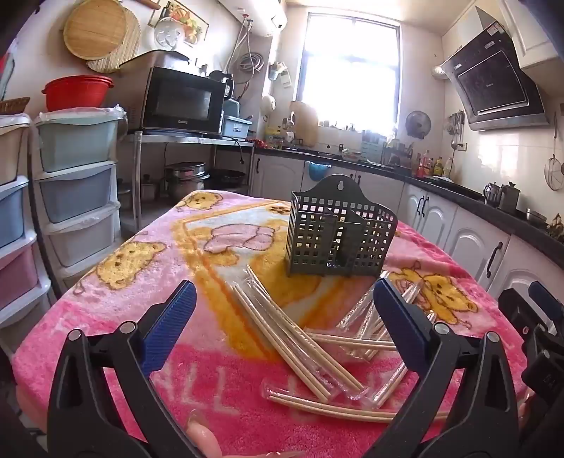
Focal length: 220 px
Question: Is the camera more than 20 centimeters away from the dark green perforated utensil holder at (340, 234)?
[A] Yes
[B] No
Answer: [A]

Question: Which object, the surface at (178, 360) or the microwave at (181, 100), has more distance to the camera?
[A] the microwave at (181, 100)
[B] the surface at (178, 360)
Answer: [A]

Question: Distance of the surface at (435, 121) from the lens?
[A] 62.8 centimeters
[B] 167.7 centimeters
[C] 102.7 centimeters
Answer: [B]

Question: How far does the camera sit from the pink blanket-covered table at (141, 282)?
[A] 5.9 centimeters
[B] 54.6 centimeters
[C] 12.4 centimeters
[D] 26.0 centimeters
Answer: [D]

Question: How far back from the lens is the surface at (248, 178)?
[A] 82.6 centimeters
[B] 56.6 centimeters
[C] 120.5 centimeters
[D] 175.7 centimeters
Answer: [D]

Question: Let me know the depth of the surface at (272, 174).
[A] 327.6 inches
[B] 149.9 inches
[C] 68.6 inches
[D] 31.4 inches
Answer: [C]

